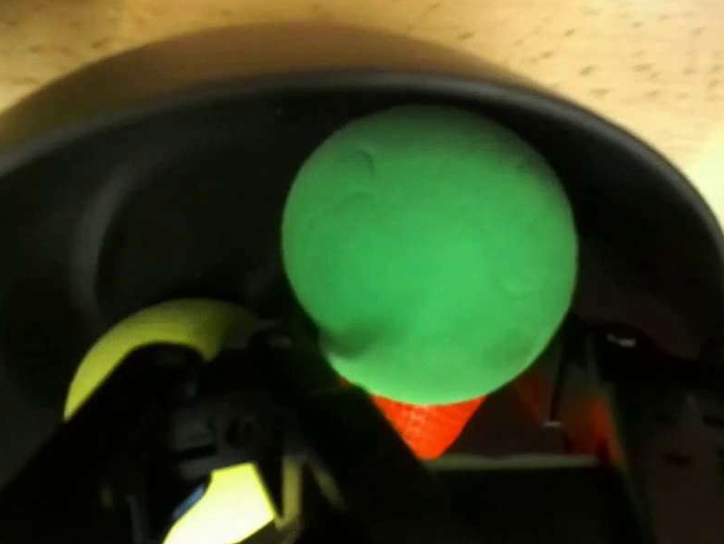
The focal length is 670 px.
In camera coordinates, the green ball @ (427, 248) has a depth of 12 centimeters.
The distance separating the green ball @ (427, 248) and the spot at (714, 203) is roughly 10 centimeters.
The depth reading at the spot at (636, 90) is 16 centimeters.
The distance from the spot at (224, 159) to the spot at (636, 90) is 9 centimeters.
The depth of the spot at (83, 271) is 17 centimeters.
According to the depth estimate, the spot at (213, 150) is 15 centimeters from the camera.
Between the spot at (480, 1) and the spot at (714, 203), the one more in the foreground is the spot at (480, 1).
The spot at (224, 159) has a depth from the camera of 16 centimeters.
